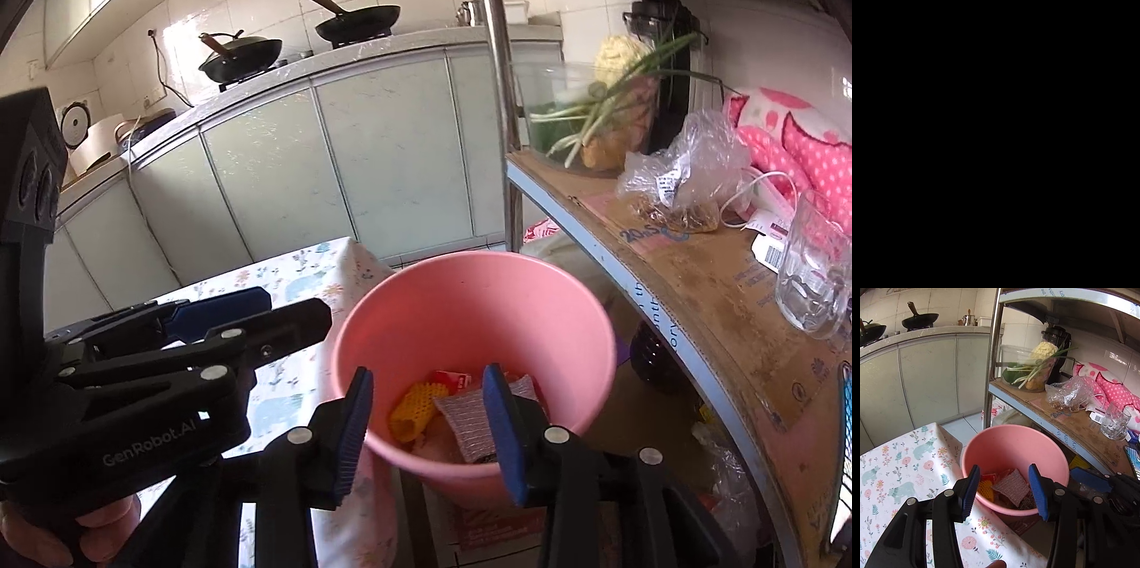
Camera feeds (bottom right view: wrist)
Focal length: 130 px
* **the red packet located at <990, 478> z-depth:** 36.8 centimetres
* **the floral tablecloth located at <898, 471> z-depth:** 20.6 centimetres
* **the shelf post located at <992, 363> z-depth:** 48.9 centimetres
